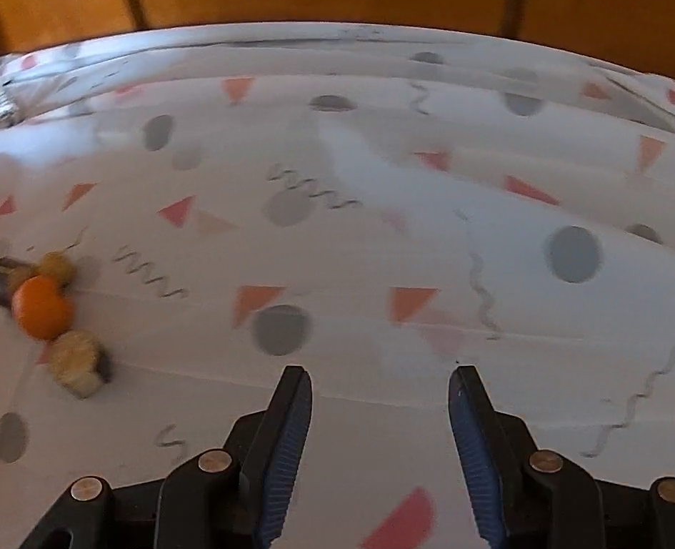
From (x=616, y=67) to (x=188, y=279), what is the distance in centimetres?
39.8

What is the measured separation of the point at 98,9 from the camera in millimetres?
383

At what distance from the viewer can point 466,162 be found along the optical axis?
27.3cm

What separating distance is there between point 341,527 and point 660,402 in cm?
17.6

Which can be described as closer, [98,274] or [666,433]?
[666,433]

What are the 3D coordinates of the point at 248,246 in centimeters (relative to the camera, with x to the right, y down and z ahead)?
(-5.4, -1.7, 26.5)

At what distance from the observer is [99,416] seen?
8.27 inches

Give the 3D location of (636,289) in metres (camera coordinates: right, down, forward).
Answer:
(0.156, 0.009, 0.193)

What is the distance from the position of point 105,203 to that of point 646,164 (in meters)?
0.402

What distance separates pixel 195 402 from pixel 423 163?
191 millimetres

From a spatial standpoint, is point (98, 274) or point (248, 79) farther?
point (248, 79)

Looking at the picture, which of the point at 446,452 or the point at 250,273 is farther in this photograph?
the point at 250,273

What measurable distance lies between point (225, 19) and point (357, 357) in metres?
0.363

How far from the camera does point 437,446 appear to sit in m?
0.192

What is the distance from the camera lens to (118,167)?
1.035 ft

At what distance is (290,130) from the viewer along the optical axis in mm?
301

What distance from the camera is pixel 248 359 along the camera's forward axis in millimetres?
224

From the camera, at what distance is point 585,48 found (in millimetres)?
319

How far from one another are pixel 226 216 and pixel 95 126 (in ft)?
0.567

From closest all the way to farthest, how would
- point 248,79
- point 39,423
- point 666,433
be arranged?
point 666,433
point 39,423
point 248,79

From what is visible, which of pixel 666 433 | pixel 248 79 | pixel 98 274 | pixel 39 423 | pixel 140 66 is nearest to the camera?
pixel 666 433

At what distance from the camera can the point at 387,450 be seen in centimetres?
19.3

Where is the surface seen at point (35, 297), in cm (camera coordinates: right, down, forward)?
(-18.1, 1.5, 21.7)
